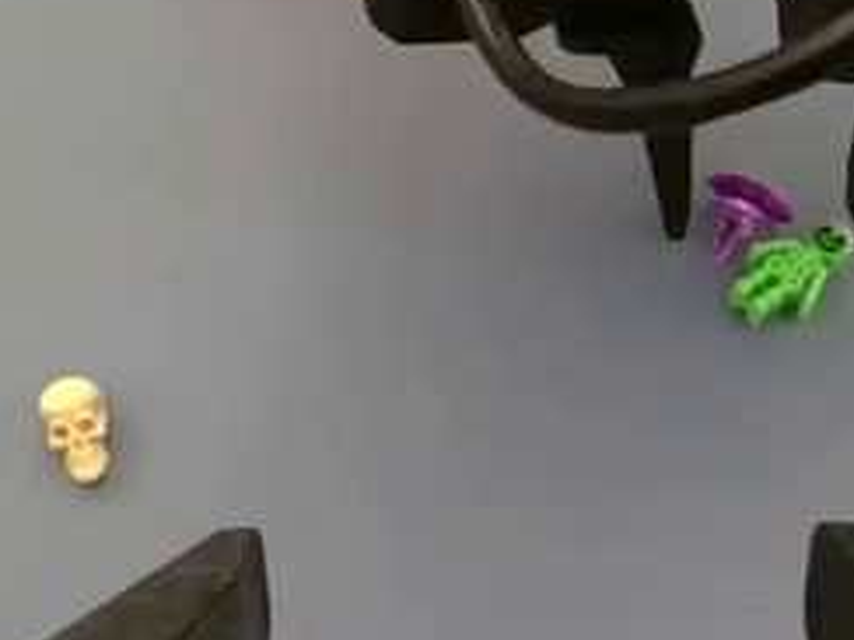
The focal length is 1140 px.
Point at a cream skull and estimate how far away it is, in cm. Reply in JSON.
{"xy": [71, 407], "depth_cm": 25.7}
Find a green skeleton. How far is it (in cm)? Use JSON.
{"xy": [796, 267], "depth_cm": 27.7}
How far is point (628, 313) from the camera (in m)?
0.283
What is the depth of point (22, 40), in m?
0.325
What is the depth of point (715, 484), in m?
0.262
